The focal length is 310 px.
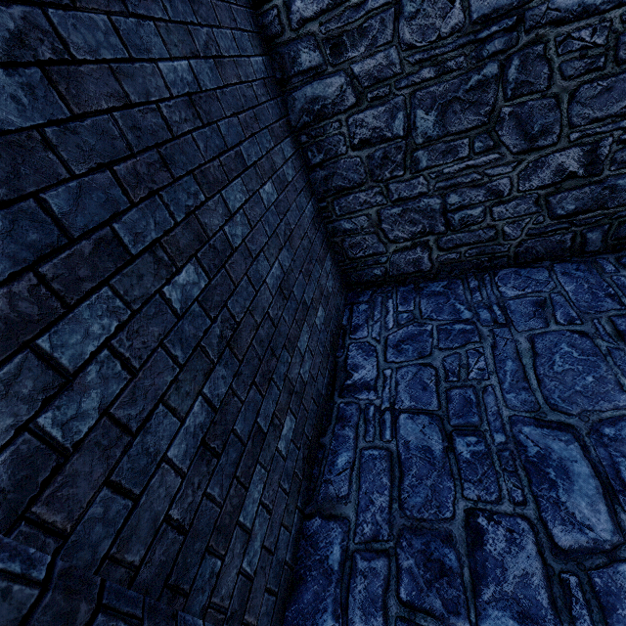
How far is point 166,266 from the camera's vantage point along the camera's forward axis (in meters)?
1.64

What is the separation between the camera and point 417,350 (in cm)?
368

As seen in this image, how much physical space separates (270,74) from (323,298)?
97.7 inches

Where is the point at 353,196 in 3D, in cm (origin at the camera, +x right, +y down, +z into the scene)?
(53, -154, 411)

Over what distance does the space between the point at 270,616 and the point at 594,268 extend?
4.76 m

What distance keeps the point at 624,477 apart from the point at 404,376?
178 centimetres

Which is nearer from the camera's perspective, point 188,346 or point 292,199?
point 188,346

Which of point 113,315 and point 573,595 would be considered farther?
point 573,595

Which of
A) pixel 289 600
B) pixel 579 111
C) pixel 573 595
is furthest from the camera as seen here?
pixel 579 111

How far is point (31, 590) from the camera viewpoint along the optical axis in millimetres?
735

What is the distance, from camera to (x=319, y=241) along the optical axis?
160 inches

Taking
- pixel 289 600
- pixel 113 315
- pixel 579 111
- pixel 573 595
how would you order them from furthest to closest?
1. pixel 579 111
2. pixel 289 600
3. pixel 573 595
4. pixel 113 315

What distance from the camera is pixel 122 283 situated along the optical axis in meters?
1.39

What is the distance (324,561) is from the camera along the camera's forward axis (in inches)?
93.3

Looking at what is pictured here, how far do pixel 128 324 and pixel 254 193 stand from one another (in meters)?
1.66

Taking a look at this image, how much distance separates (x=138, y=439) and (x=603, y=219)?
5.08 metres

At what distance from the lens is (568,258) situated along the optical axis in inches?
159

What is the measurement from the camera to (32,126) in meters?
1.14

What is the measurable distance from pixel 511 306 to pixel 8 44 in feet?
14.5

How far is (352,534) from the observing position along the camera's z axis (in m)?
2.45

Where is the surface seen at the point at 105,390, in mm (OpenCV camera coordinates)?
(-833, 312, 1255)

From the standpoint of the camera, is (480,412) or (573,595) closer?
(573,595)

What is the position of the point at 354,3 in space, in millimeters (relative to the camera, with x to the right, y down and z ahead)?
(395, -2942, 2975)
